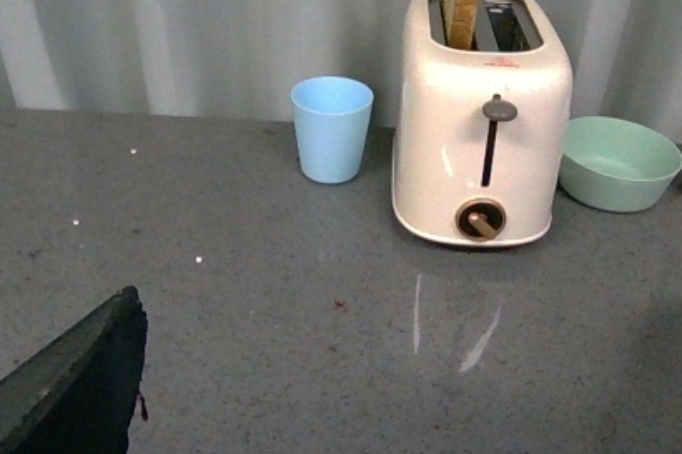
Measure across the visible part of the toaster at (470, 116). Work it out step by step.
Actual size: about 12.7 cm
Edge pixels: (400, 110), (565, 125)
Size in pixels = sqrt((565 - 400)^2 + (125 - 110)^2) = 166 px
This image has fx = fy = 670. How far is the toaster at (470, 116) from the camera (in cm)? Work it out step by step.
Depth = focal length * actual size / size in pixels = 670 * 12.7 / 166 = 51.3 cm
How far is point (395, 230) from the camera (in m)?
0.586
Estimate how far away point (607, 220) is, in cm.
60.8
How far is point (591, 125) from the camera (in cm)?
70.2
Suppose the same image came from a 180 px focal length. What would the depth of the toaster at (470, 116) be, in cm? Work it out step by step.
Depth = focal length * actual size / size in pixels = 180 * 12.7 / 166 = 13.8 cm
